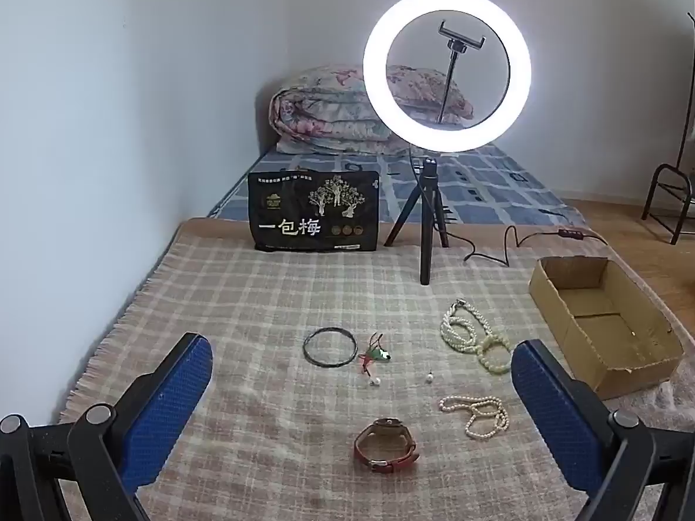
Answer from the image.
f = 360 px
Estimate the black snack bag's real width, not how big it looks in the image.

0.144 m

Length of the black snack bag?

0.233 m

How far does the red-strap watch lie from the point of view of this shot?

0.332 m

